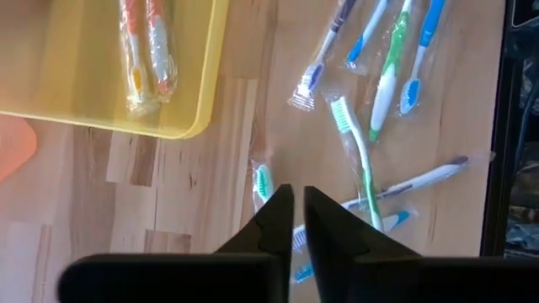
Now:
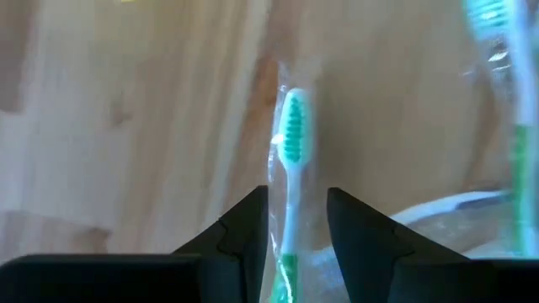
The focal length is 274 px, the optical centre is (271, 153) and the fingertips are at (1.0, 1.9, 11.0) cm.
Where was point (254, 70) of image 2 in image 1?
[247, 156]
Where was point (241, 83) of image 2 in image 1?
[242, 163]
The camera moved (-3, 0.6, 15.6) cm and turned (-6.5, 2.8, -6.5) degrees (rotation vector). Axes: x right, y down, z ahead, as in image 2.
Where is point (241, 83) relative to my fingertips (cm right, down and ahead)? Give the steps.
In image 1: (242, 163)
Lens distortion: small
Without the rotation = (242, 163) rotated by (6.5, -2.8, 6.5) degrees = (229, 128)
Parallax in y = 128 - 83 = 45 px
Pixels from centre = 128 - 153 = -25 px
Depth = (focal length * move down - pixels from centre * move ahead) / parallax = (274 * 0.6 - (-25) * 15.6) / 45 = (164.4 - (-390)) / 45 = 554.4 / 45 = 12.3 cm
Right of the camera = (x - centre x) * depth / focal length = (241 - 271) * 12.3 / 274 = -1.3 cm
Down from the camera = (y - centre y) * depth / focal length = (83 - 153) * 12.3 / 274 = -3.1 cm
From the fingertips = (right, down, depth) - fingertips = (-1.3, -3.1, 12.3) - (1.0, 1.9, 11.0) = (-2.3, -5.0, 1.3) cm
Would the fingertips close on that exact spot? no
